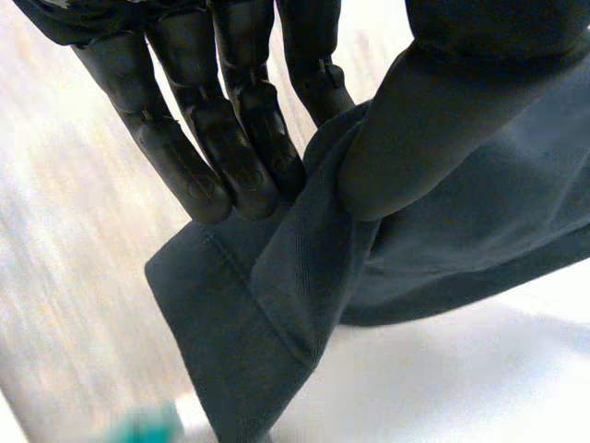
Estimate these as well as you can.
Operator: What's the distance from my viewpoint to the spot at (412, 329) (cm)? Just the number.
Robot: 55.8
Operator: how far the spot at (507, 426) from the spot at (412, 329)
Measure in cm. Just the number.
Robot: 20.8
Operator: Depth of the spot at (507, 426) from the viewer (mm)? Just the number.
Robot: 355
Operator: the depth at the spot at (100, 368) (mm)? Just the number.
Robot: 557
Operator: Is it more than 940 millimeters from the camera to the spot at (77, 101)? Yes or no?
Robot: no
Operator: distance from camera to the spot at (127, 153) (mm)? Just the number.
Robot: 541
